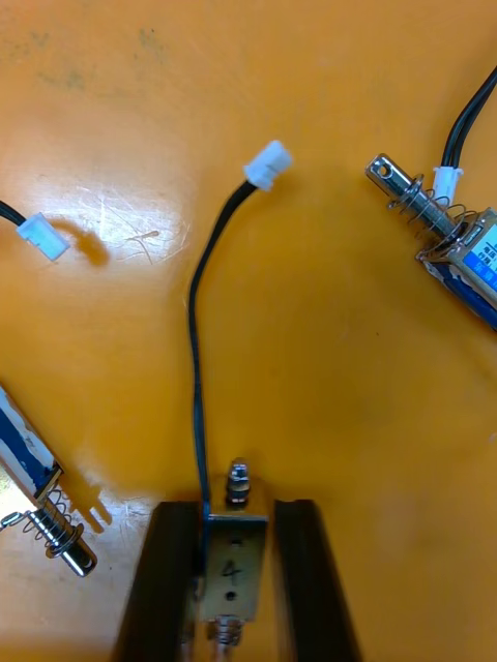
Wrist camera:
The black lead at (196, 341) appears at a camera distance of 3.9 inches.
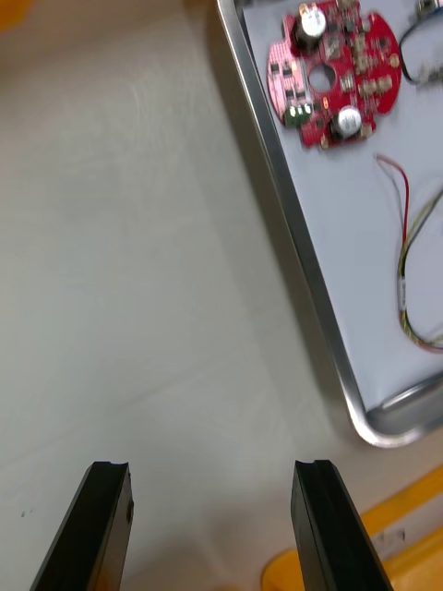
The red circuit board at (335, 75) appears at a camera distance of 9.5 inches.
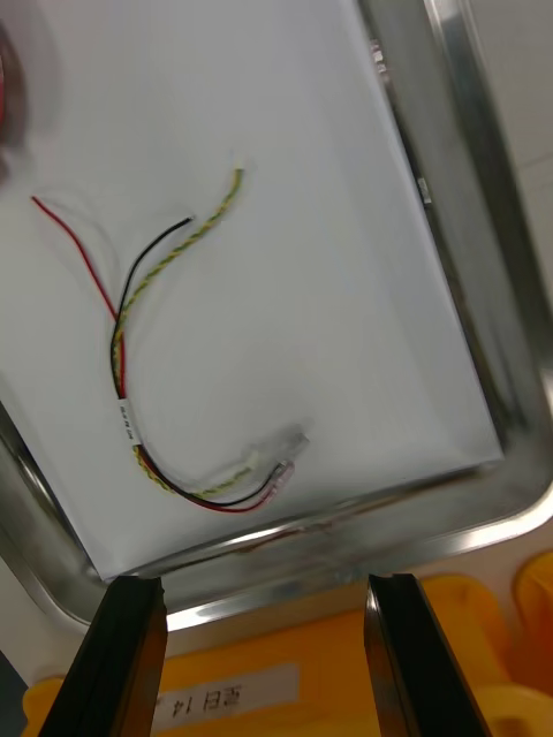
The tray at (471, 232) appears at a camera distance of 6.4 inches.
